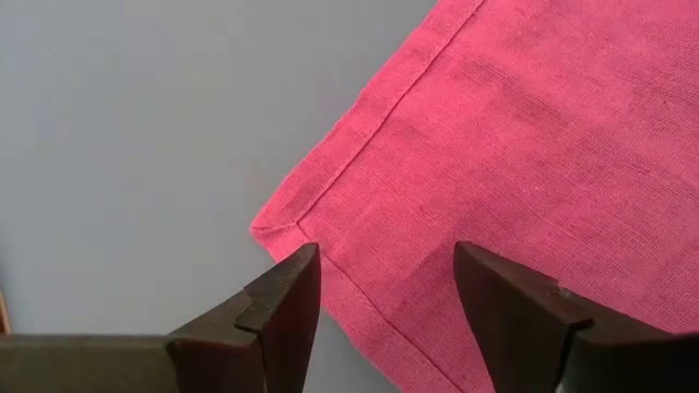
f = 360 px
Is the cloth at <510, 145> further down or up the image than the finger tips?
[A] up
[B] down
A
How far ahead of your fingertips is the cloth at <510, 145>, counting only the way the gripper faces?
22 mm
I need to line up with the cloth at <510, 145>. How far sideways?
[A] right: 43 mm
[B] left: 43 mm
A
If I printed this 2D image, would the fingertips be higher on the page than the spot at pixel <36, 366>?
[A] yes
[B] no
A
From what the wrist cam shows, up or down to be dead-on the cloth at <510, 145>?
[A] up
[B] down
A
